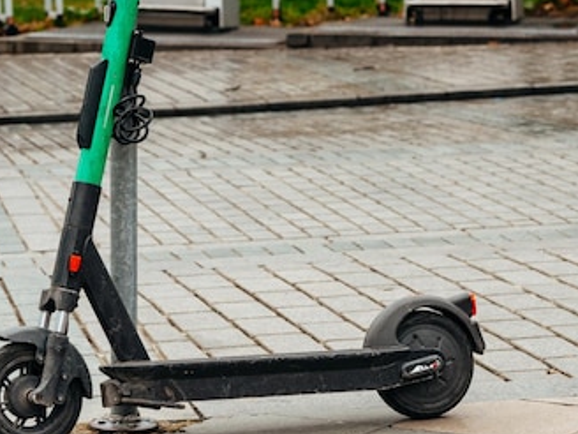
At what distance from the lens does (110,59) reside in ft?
19.0

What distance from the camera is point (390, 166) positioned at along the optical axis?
11.8 metres

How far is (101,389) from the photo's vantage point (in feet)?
19.6

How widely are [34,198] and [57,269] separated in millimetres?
5066

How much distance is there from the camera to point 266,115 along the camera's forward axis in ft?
48.1

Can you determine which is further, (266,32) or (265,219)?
(266,32)

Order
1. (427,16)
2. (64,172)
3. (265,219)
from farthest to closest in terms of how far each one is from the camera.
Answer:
(427,16), (64,172), (265,219)

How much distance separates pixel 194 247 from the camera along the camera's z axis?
927 centimetres

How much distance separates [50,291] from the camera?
5806 mm

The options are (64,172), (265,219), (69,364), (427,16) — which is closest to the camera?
(69,364)

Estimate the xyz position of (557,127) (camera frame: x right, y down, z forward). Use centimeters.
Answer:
(180, -59, 1341)

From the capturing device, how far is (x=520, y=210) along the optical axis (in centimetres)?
1015

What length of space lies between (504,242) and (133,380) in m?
3.72

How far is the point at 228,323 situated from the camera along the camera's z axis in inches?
298

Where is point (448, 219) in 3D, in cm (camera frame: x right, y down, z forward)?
(79, 1, 993)

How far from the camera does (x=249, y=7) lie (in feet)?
72.2

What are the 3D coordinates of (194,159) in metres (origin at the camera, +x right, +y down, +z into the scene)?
(-0.58, -0.35, 12.36)

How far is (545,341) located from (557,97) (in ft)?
26.9

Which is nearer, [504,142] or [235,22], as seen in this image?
[504,142]

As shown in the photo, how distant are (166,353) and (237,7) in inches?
518

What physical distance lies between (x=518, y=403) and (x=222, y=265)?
8.99ft

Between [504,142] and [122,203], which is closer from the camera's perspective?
[122,203]

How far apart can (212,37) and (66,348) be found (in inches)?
542
